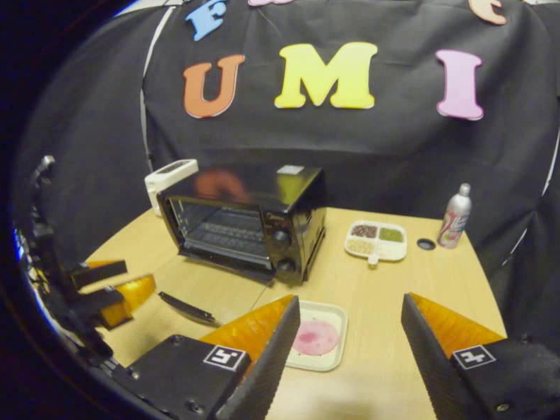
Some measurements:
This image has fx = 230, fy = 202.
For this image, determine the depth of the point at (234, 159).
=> 872mm
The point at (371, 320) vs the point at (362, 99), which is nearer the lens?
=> the point at (371, 320)
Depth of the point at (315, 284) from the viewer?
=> 438mm
